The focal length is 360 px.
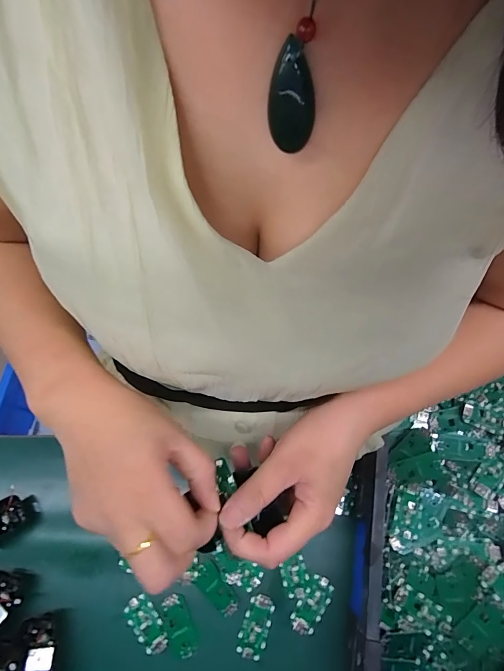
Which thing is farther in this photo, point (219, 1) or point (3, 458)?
point (3, 458)

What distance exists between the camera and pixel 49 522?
470 mm

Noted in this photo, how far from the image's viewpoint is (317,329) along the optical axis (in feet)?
0.590

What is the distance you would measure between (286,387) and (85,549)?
41.7 centimetres

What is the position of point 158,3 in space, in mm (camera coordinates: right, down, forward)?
(-30, -105, 119)

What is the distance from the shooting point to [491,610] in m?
0.378

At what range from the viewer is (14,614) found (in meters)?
0.405

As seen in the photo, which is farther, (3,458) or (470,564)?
(3,458)

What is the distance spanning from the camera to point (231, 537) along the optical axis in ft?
0.715

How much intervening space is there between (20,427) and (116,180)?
0.829 metres

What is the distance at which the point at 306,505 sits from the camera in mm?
217

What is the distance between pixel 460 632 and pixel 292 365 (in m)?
0.417

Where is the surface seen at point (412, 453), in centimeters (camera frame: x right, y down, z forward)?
(19.9, 14.7, 43.5)

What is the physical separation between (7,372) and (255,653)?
2.244 ft

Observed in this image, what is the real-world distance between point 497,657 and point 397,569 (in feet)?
0.417

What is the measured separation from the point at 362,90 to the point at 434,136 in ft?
0.095

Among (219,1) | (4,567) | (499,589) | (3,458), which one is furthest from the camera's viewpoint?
(3,458)

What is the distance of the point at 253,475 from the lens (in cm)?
22.6

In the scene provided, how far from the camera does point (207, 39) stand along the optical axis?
0.124 meters

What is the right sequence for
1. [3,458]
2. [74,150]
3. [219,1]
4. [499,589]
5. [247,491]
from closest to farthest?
[219,1]
[74,150]
[247,491]
[499,589]
[3,458]

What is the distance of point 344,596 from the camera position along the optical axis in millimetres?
417

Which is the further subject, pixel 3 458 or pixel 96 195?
pixel 3 458

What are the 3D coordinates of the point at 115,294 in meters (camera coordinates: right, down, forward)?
(-0.066, -0.019, 0.176)
